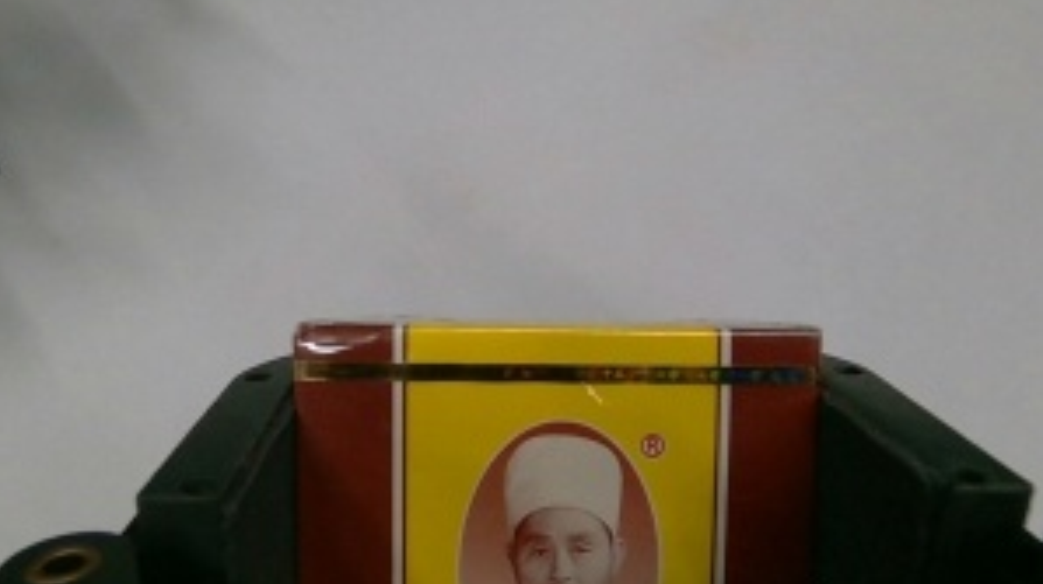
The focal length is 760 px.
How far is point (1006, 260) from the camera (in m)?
0.231
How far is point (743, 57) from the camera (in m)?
0.267
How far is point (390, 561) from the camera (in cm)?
7.3
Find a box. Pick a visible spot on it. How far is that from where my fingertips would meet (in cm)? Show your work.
Where the fingertips would meet: pixel (541, 393), depth ≈ 11.2 cm
Box: pixel (558, 470), depth ≈ 7.3 cm
Forward = object depth - fingertip depth = 7.3 - 11.2 = -3.9 cm
Right of the fingertips ≈ -0.1 cm
Down from the fingertips ≈ 0.5 cm
Total distance = sqrt(forward^2 + right^2 + down^2) = sqrt((-3.9)^2 + (-0.1)^2 + 0.5^2) = 3.9 cm
